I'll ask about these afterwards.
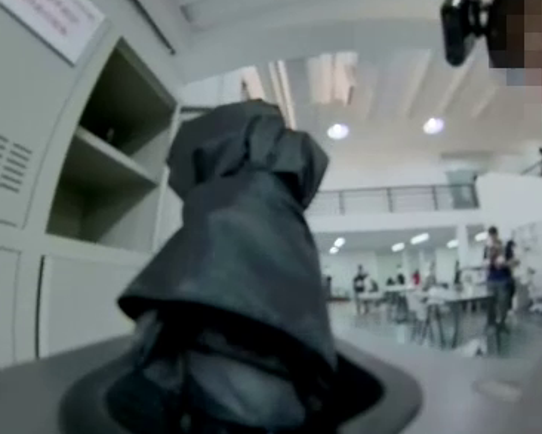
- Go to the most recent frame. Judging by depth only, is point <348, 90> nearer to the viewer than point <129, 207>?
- No.
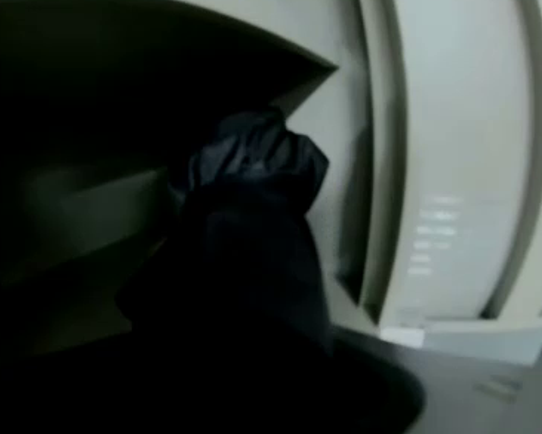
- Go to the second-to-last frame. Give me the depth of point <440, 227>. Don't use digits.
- Five hundred twenty-four centimetres.
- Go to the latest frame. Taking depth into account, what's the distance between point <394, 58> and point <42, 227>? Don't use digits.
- Forty-six centimetres.
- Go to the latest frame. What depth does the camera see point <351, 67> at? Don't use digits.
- Fourteen centimetres.
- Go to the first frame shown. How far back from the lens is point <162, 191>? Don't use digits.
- Forty-nine centimetres.
